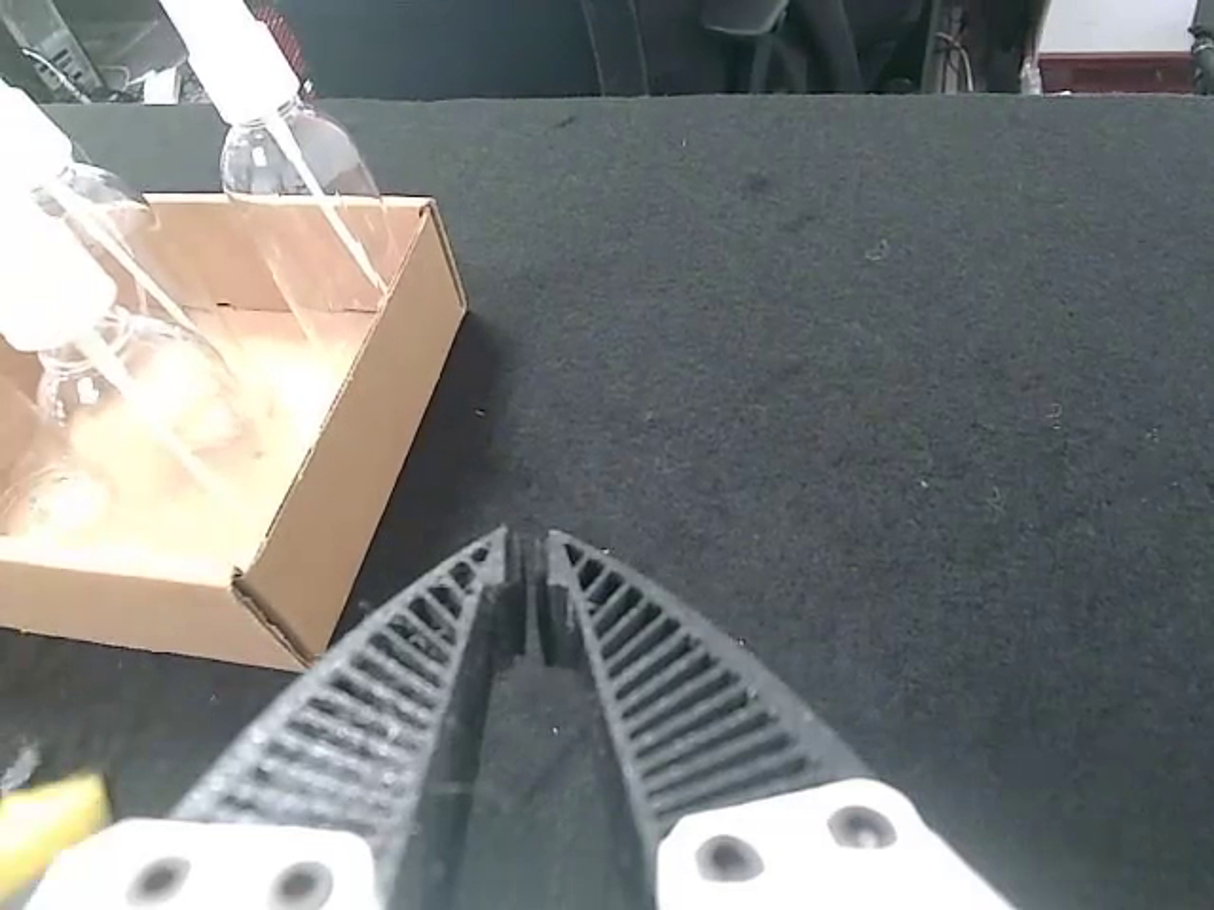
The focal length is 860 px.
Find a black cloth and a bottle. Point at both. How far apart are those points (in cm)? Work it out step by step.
Black cloth: at (854, 364), depth ≈ 28.1 cm
Bottle: at (300, 184), depth ≈ 25.2 cm
Offset across the image ≈ 17.8 cm
Depth offset = 28.1 - 25.2 = 2.9 cm
Total distance = √(offset across the image² + depth offset²) = √(17.8² + 2.9²) = 18.0 cm
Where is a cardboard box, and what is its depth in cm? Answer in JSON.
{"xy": [262, 611], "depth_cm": 21.7}
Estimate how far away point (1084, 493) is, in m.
0.239
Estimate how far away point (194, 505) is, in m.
0.287
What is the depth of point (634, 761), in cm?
9.0
